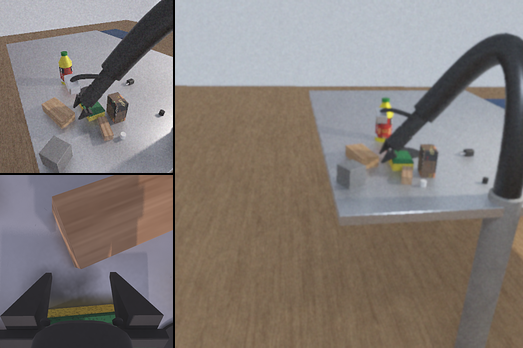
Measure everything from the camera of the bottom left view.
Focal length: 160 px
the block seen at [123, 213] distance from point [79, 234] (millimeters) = 41
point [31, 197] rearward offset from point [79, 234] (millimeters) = 26
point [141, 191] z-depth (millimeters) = 136
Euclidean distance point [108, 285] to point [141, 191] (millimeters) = 93
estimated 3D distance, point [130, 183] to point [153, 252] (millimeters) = 80
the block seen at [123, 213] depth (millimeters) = 132
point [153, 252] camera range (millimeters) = 179
